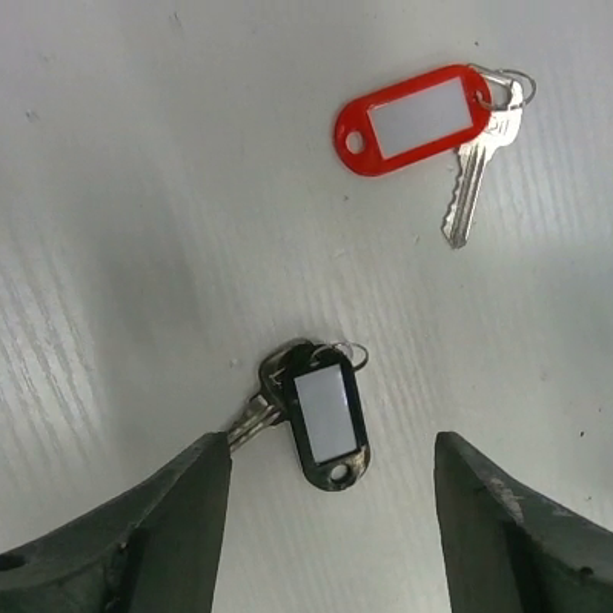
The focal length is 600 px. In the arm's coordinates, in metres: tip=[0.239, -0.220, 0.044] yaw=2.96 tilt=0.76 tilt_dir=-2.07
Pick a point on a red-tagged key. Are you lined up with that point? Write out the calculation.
Red-tagged key: at (423, 115)
Where the gripper would land, going straight down: (298, 413)
Offset right in the picture: about 0.038 m
Offset up in the picture: about 0.087 m
Picture right, in the arm's axes = (cos(yaw), sin(yaw)) = (cos(2.96), sin(2.96)) = (-0.984, 0.181)
Picture up, in the arm's axes = (-sin(yaw), cos(yaw)) = (-0.181, -0.984)
Move = offset right * picture right + offset up * picture up = 0.038 * (-0.984, 0.181) + 0.087 * (-0.181, -0.984) = (-0.053, -0.079) m
Target = tip + move = (0.239, -0.220) + (-0.053, -0.079) = (0.186, -0.299) m
Distance to move = sqrt((-0.053)^2 + (-0.079)^2) = 0.095 m
Lined up (within 0.02 m)? 0.095 >= 0.02, so no
